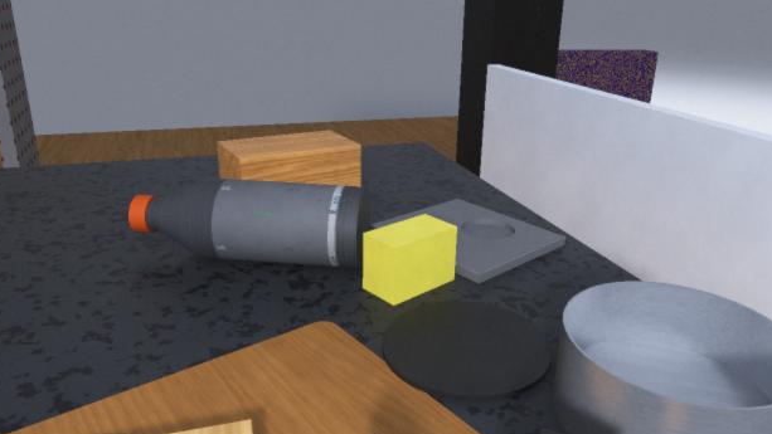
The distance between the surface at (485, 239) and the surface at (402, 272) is 12.2 centimetres.
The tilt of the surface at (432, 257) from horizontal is 90°.
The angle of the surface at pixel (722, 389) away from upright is 90°.
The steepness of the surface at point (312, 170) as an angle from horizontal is 90°.
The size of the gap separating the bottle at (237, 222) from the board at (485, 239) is 2.7 centimetres.
